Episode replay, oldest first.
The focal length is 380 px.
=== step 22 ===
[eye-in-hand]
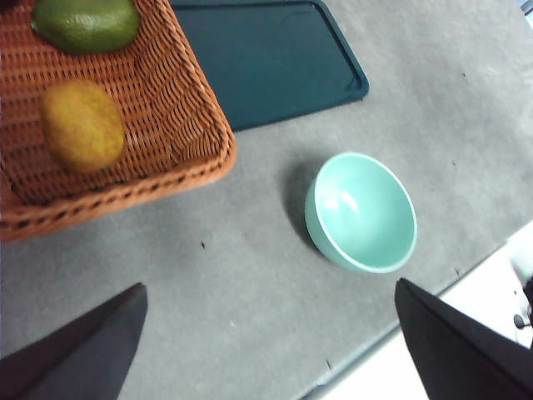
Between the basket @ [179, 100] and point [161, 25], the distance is 6.7 cm.
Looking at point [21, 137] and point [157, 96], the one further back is point [157, 96].
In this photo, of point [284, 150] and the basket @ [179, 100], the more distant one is point [284, 150].
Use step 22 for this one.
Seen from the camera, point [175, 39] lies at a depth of 32.6 cm.
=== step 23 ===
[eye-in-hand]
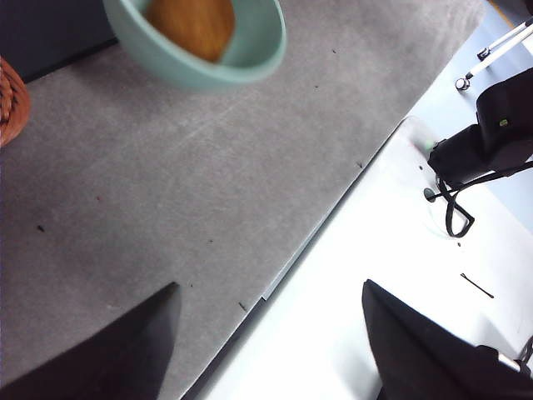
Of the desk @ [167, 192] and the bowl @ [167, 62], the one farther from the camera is the desk.
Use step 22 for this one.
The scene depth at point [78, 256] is 29.3 cm.
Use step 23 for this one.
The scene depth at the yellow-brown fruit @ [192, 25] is 27.3 cm.
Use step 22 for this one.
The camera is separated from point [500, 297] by 48.1 cm.
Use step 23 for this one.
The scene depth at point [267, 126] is 39.0 cm.
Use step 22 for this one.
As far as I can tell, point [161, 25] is 33.4 cm from the camera.
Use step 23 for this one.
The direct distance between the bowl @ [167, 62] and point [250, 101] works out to 15.5 cm.
